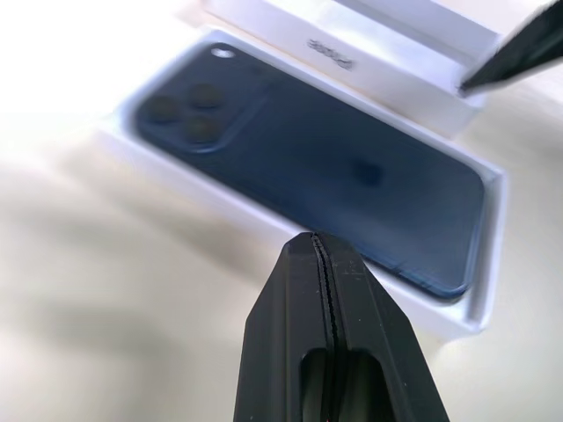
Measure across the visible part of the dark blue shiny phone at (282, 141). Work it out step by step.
Physical span ≈ 14.4 cm
Endpoints: (168, 81), (478, 245)
Span in the image = √((478 − 168)² + (245 − 81)²) = 351 px
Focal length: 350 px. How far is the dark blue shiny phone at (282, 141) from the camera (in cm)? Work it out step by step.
Depth = focal length × physical span / span in the image = 350 × 14.4 / 351 = 14.4 cm
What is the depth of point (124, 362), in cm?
11.2
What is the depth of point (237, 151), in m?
0.135
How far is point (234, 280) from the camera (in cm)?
12.9
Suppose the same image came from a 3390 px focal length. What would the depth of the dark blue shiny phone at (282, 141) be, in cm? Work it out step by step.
Depth = focal length × physical span / span in the image = 3390 × 14.4 / 351 = 139.1 cm
